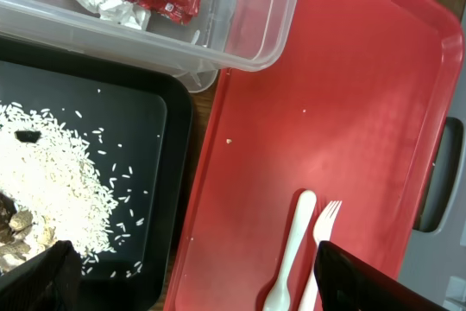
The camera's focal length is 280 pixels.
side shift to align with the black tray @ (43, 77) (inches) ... left by 4.4
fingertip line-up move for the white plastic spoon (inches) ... right by 3.5 / down by 7.7
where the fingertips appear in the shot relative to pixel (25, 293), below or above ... above
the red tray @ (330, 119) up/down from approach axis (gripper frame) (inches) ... down by 0.9
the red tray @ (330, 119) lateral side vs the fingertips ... right
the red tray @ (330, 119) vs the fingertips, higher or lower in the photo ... higher
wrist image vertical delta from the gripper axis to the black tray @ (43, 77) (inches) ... up by 1.4
